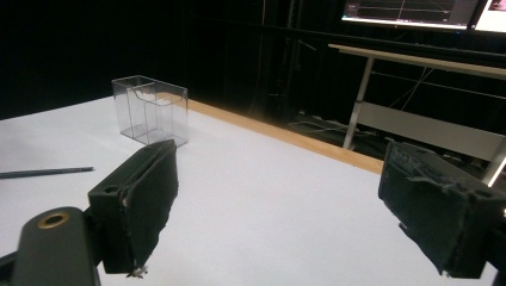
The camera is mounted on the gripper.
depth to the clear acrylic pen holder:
16.4 inches
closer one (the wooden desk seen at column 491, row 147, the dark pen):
the dark pen
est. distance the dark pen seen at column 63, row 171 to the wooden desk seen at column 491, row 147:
71.0 inches
